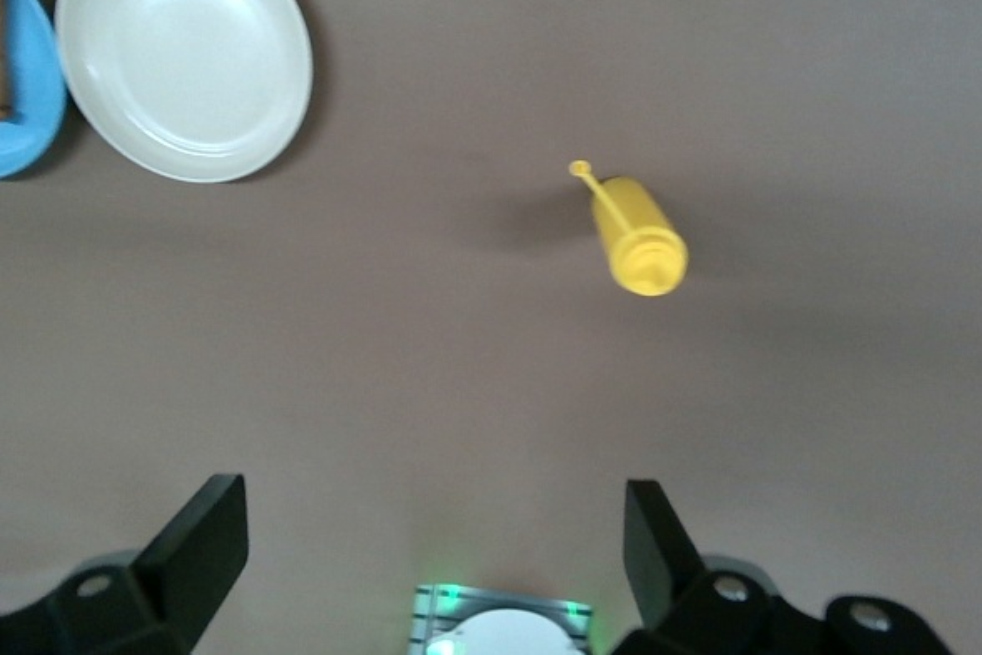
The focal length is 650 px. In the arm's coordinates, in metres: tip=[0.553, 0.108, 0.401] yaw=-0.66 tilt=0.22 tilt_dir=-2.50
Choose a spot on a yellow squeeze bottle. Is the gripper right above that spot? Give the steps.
Yellow squeeze bottle: at (645, 251)
Going straight down, the gripper lands at: (494, 174)
Error right in the image: about 0.100 m
Error up in the image: about -0.021 m
Image right, in the arm's axes = (cos(yaw), sin(yaw)) = (cos(-0.66), sin(-0.66)) = (0.790, -0.613)
Image up, in the arm's axes = (-sin(yaw), cos(yaw)) = (0.613, 0.790)
Move = error right * image right + error up * image up = 0.100 * (0.790, -0.613) + (-0.021) * (0.613, 0.790) = (0.066, -0.078) m
Goal = tip + move = (0.553, 0.108) + (0.066, -0.078) = (0.619, 0.030) m
Distance to move = sqrt(0.066^2 + (-0.078)^2) = 0.102 m
Lined up (within 0.02 m)? 0.102 >= 0.02, so no
